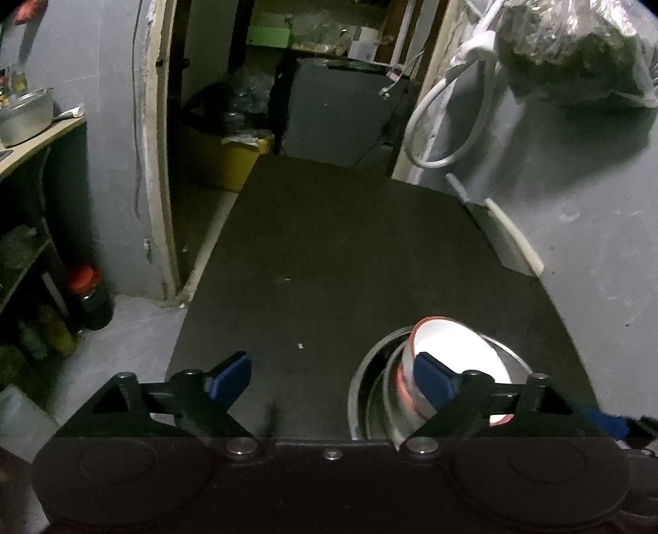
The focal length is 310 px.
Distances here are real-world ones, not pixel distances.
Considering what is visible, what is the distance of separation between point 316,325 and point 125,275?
1113 millimetres

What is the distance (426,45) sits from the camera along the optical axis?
2.118 feet

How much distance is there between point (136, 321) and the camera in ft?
3.439

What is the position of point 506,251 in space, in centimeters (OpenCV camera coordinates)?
(29.7, -5.2, 46.9)

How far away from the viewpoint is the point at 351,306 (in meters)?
0.307

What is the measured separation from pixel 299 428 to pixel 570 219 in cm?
48.9

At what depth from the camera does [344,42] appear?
149.0cm

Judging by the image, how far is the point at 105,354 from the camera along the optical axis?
0.909 meters

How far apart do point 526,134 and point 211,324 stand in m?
0.647

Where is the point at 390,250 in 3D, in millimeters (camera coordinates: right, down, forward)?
(74, -40, 391)

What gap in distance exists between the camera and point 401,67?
1.045 metres

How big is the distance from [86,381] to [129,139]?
0.837 meters

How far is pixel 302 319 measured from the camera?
28.1cm

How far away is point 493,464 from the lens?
0.155 ft

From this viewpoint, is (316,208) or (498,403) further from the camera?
(316,208)

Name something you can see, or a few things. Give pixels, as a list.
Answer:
- white bowl [452,349]

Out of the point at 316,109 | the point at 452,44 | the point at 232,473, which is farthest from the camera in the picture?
the point at 316,109

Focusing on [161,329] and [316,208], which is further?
[161,329]
